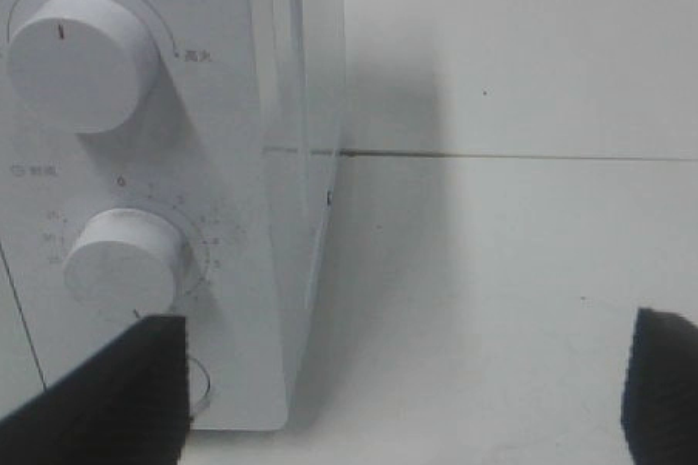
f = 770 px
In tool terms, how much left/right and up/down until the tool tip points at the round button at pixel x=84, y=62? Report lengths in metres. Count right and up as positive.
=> -0.090, 0.021
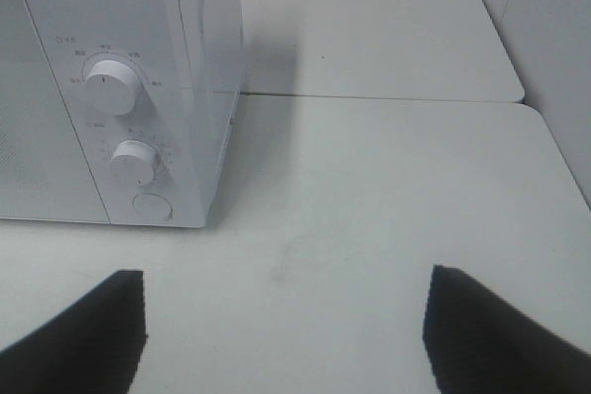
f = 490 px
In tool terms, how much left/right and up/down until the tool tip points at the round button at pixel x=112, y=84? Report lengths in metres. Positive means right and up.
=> -0.117, 0.006
